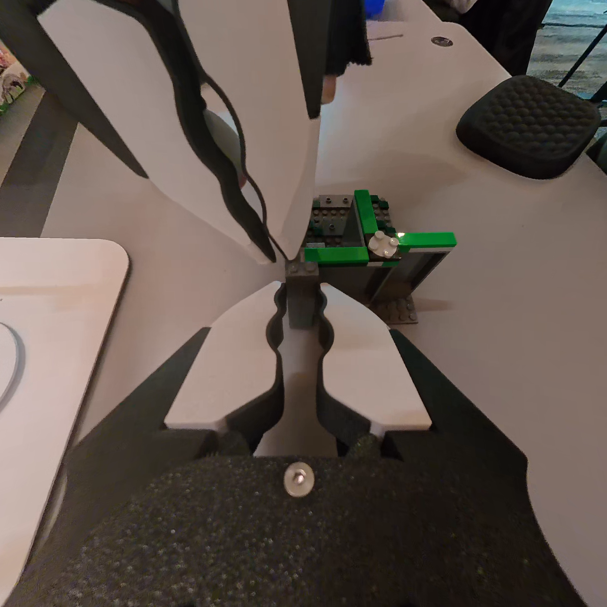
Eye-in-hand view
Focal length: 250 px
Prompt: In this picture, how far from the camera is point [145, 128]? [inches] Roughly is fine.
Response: Roughly 3 inches from the viewpoint.

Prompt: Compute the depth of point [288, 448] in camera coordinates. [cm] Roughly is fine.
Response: Point [288, 448] sits about 15 centimeters away.

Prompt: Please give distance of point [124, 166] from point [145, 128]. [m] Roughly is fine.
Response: I get 0.23 meters.

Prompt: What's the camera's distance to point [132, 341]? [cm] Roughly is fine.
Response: Roughly 18 centimeters.

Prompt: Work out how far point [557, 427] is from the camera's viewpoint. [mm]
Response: Looks like 165 millimeters.

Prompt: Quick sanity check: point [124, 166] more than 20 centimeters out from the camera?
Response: yes

